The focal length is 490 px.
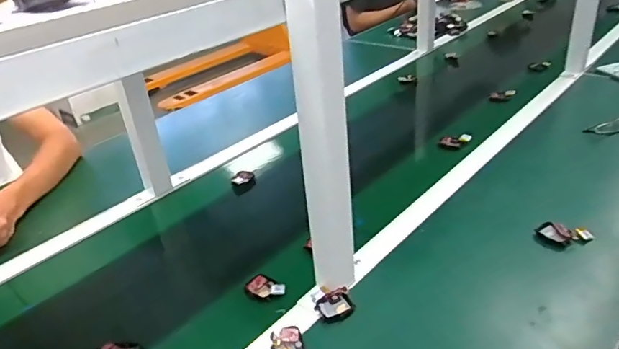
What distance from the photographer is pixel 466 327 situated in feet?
1.877

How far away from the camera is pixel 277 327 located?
600 mm

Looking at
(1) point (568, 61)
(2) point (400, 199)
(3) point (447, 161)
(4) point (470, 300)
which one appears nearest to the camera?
(4) point (470, 300)

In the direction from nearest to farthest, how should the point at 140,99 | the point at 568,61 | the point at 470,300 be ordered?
the point at 470,300 < the point at 140,99 < the point at 568,61

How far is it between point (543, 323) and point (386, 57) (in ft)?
3.756

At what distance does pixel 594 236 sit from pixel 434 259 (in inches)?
8.83

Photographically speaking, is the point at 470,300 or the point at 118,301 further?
the point at 118,301

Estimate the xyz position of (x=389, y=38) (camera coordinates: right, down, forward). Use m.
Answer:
(0.257, -0.434, 1.564)

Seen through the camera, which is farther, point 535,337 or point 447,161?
point 447,161

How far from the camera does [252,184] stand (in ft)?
3.044

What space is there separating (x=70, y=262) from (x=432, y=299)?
552 millimetres

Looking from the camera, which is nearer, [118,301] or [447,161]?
[118,301]

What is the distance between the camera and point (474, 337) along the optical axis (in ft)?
1.832

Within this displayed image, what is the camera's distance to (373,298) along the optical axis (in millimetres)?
620

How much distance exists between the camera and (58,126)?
100.6 cm

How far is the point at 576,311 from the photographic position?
23.32 inches

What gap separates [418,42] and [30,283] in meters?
1.126

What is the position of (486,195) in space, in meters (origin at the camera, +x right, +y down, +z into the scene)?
(0.308, 0.036, 0.851)

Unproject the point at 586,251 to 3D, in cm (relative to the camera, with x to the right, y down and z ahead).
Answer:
(37.6, 10.4, 66.4)

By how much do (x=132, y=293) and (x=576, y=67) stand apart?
1.071 metres

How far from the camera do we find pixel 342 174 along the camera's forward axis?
562mm

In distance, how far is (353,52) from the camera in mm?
1702

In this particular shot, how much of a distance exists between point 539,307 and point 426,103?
0.961m
